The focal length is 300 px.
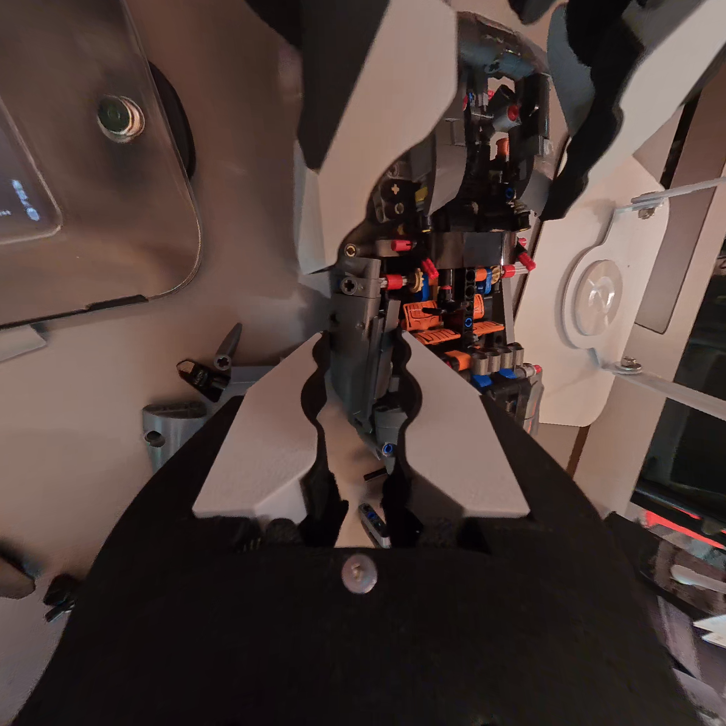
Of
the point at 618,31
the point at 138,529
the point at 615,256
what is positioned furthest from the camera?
the point at 615,256

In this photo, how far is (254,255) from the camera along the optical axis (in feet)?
0.469

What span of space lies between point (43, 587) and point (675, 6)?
28.8 cm

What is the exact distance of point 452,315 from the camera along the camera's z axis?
164 millimetres

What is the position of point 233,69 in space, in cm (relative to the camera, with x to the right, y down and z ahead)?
(-5.3, -12.0, 12.5)

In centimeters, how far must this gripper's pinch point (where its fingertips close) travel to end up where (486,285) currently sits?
7.7

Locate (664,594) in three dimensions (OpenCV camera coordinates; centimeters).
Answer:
(29.5, 22.6, 29.8)

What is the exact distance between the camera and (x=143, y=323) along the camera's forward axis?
0.129 meters

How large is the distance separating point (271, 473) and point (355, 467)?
0.436 ft

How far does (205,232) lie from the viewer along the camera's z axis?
5.22 inches

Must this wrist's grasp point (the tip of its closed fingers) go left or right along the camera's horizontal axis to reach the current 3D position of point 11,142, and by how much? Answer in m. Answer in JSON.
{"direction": "left", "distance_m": 0.106}

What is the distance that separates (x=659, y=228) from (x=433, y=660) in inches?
15.62

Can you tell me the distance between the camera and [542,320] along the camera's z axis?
0.240 meters

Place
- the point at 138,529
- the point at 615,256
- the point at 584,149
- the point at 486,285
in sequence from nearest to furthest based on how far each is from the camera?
the point at 138,529 < the point at 584,149 < the point at 486,285 < the point at 615,256

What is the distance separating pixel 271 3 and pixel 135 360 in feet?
0.419

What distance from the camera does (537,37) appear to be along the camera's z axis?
0.609 feet

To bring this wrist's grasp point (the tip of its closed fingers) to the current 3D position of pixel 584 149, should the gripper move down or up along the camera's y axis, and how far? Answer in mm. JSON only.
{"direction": "up", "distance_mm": 67}

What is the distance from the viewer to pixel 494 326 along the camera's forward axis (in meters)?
0.171

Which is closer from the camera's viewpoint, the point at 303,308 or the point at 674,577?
the point at 303,308

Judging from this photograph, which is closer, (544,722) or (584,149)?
(544,722)

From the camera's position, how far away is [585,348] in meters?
0.265

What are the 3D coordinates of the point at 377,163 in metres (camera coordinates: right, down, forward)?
(0.004, -0.056, 0.085)

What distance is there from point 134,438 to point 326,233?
12.4 cm

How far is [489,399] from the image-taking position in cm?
9.2

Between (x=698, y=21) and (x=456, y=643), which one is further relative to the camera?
(x=698, y=21)

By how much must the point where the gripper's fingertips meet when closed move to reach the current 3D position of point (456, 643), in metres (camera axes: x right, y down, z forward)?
(0.012, 0.054, -0.110)

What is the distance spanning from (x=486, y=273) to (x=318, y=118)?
0.123 meters
